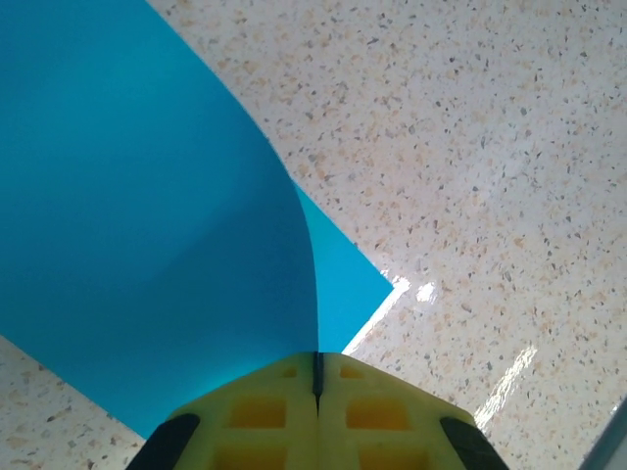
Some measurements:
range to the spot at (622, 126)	7.8 in.
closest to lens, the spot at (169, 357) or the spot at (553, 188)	The spot at (169, 357).
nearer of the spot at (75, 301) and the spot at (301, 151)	The spot at (75, 301).
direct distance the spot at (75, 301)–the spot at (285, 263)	2.5 in.
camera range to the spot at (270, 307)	4.8 in.
